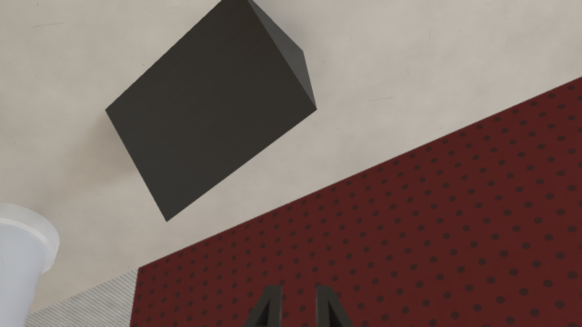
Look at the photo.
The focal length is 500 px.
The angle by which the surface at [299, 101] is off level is 47°.
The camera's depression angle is 48°.
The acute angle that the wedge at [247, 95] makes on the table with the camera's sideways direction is 41°.
